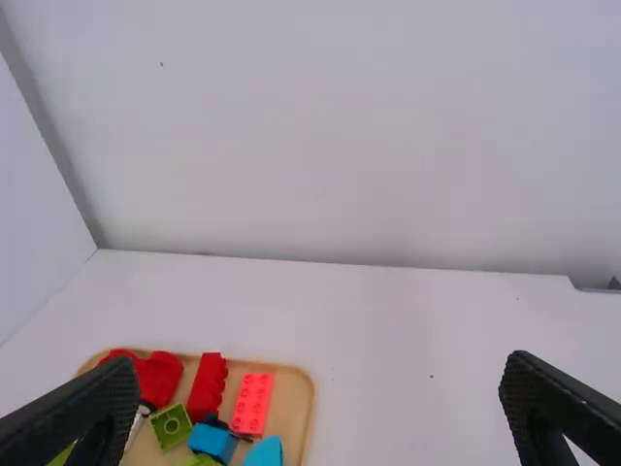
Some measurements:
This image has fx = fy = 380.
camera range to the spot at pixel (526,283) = 50.9 centimeters
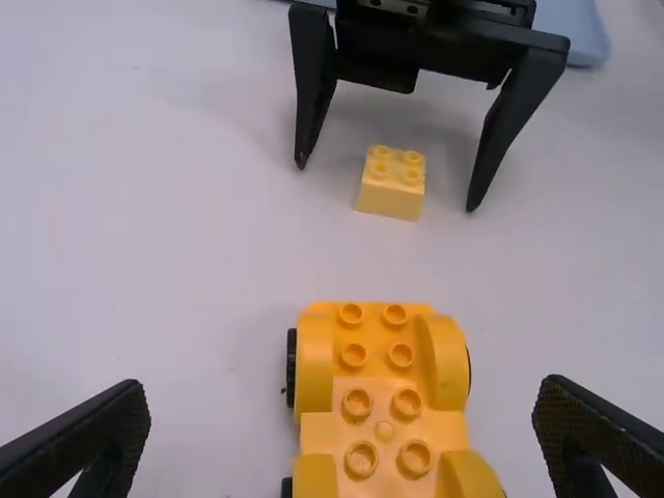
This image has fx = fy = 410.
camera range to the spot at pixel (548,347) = 17.5 centimeters
